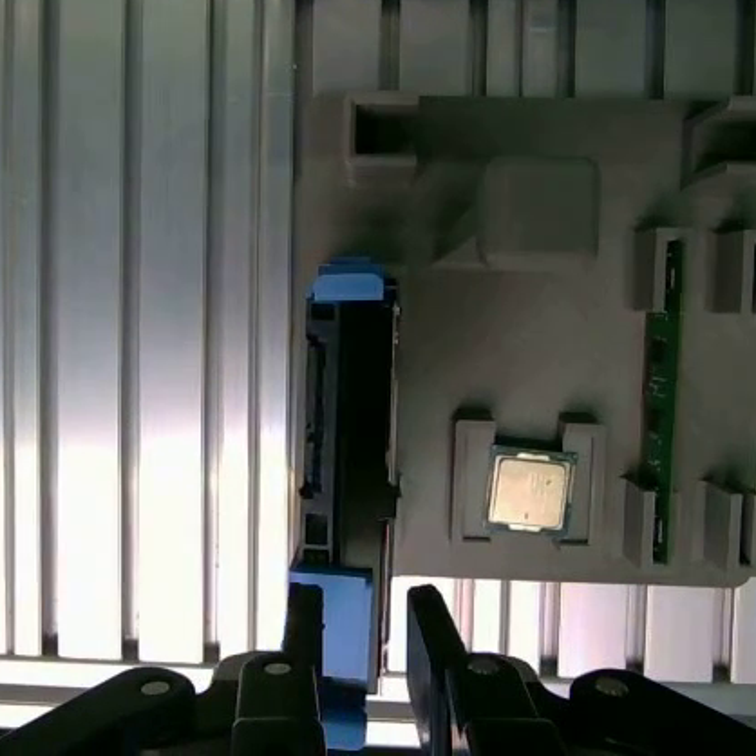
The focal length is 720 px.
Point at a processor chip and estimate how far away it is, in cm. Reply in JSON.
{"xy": [530, 480], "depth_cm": 31.1}
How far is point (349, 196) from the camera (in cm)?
32.3
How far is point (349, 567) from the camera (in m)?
0.177
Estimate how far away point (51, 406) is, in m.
0.338
